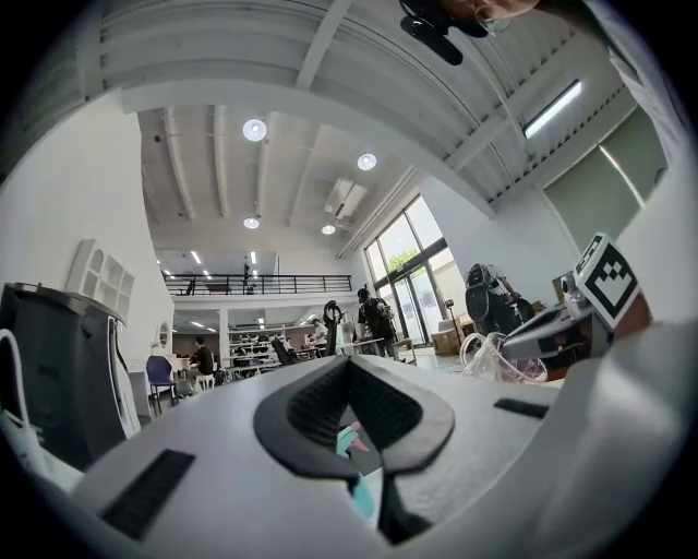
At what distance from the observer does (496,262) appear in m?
2.77

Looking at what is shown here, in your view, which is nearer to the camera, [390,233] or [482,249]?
[482,249]

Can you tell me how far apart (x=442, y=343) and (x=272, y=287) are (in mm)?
6013

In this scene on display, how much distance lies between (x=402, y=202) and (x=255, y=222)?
5128mm

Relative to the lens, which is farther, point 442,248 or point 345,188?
point 345,188

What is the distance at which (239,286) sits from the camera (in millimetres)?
5602

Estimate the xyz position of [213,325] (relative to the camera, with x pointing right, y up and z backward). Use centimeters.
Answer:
(-535.8, -193.3, -533.8)

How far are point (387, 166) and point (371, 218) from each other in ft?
6.64

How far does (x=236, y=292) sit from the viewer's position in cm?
548.1

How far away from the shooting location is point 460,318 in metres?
3.75

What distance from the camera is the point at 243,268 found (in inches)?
248.42

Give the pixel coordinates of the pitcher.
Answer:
[496, 359]

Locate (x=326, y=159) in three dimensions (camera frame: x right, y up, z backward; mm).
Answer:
(-681, 3819, -4643)

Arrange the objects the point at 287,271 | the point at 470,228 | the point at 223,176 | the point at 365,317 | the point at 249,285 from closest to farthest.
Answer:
1. the point at 365,317
2. the point at 470,228
3. the point at 223,176
4. the point at 249,285
5. the point at 287,271

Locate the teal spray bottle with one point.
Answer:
[350,443]

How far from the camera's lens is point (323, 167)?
489.8cm

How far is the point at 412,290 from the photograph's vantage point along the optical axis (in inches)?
208.37

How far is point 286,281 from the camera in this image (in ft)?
21.38

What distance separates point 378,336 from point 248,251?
20.629 feet
